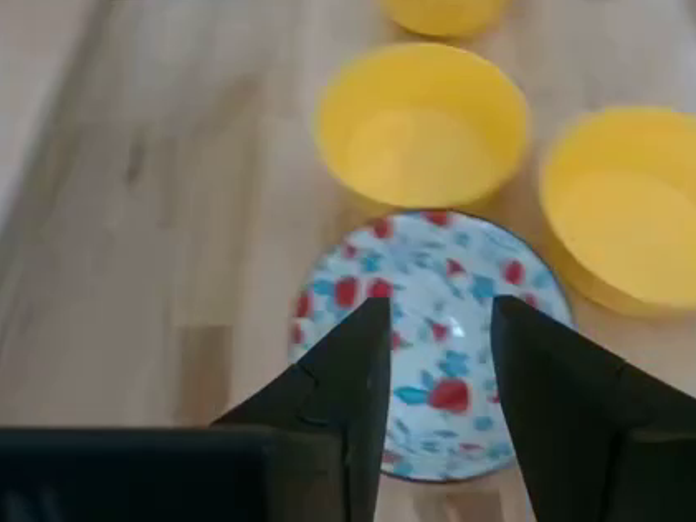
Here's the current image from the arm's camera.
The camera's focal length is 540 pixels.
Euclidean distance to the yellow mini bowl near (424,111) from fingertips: 26.2 cm
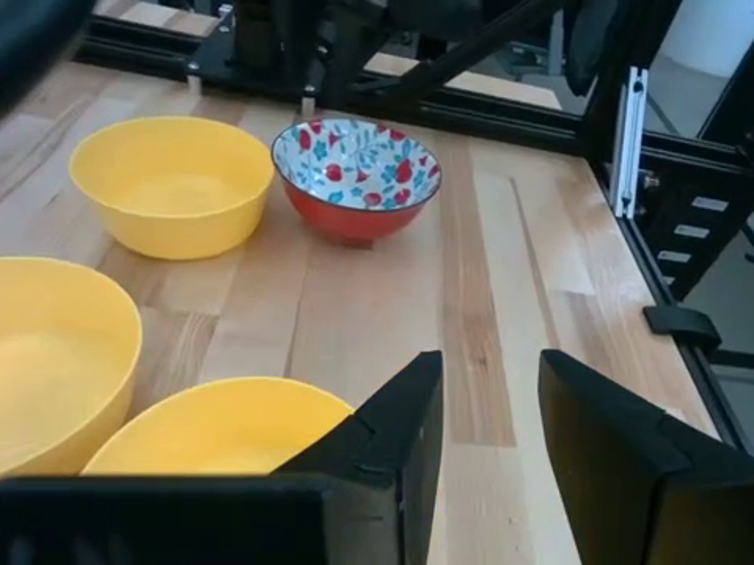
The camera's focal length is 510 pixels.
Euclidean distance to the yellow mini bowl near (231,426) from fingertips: 16.9 cm
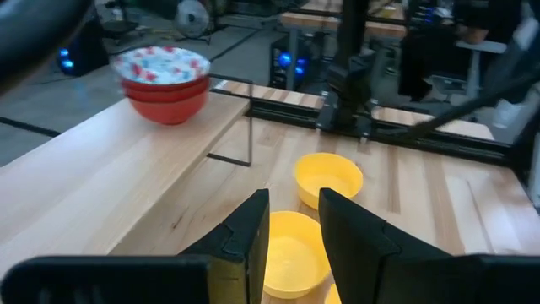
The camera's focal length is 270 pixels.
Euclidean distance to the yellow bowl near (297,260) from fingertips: 30.5 cm
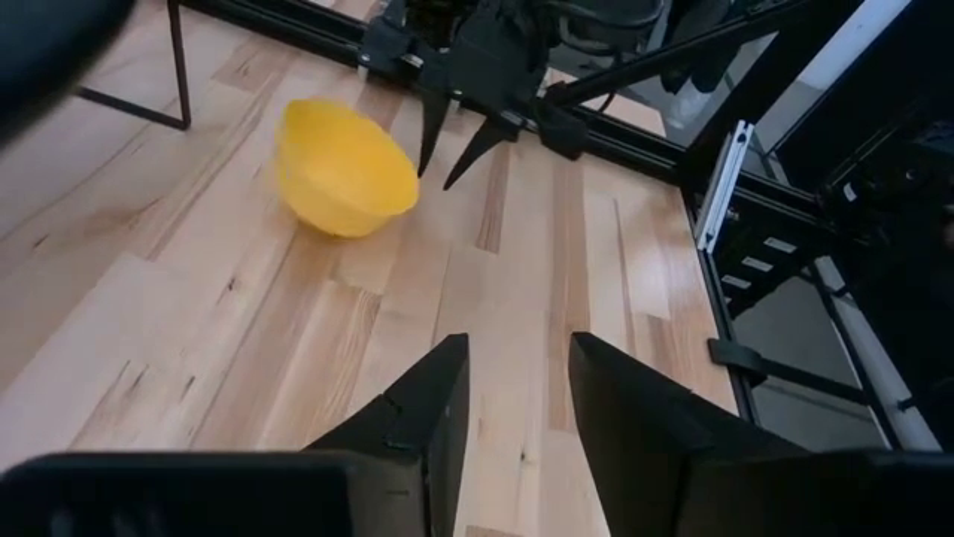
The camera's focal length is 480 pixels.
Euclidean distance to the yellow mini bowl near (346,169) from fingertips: 36.1 cm
